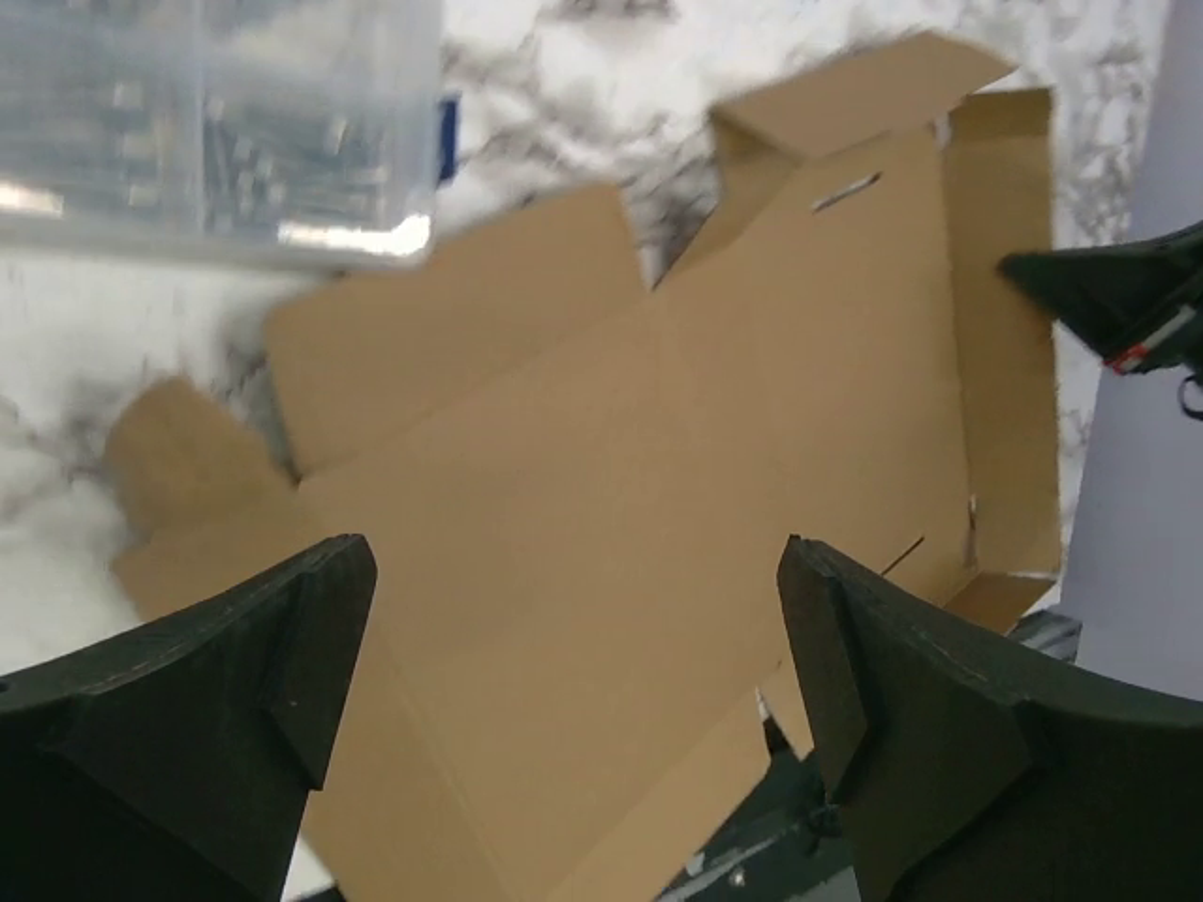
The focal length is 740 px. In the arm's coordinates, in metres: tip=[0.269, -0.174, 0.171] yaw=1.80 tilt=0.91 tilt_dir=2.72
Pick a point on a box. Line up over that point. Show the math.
Box: at (265, 130)
Spot straight below the gripper: (337, 449)
Gap right in the image: about -0.014 m
Gap up in the image: about 0.106 m
Image right, in the arm's axes = (cos(yaw), sin(yaw)) = (cos(1.80), sin(1.80)) = (-0.227, 0.974)
Image up, in the arm's axes = (-sin(yaw), cos(yaw)) = (-0.974, -0.227)
Move = gap right * image right + gap up * image up = -0.014 * (-0.227, 0.974) + 0.106 * (-0.974, -0.227) = (-0.100, -0.038) m
Goal = tip + move = (0.269, -0.174) + (-0.100, -0.038) = (0.169, -0.212) m
Distance to move = sqrt((-0.100)^2 + (-0.038)^2) = 0.107 m
Already lined up (within 0.02 m)? 0.107 >= 0.02, so no
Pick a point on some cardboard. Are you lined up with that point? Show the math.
Cardboard: at (574, 455)
Spot straight below the gripper: (337, 449)
Gap right in the image: about 0.104 m
Gap up in the image: about -0.016 m
Image right, in the arm's axes = (cos(yaw), sin(yaw)) = (cos(1.80), sin(1.80)) = (-0.227, 0.974)
Image up, in the arm's axes = (-sin(yaw), cos(yaw)) = (-0.974, -0.227)
Move = gap right * image right + gap up * image up = 0.104 * (-0.227, 0.974) + (-0.016) * (-0.974, -0.227) = (-0.008, 0.105) m
Goal = tip + move = (0.269, -0.174) + (-0.008, 0.105) = (0.261, -0.069) m
Distance to move = sqrt((-0.008)^2 + 0.105^2) = 0.105 m
Lined up (within 0.02 m)? 0.105 >= 0.02, so no
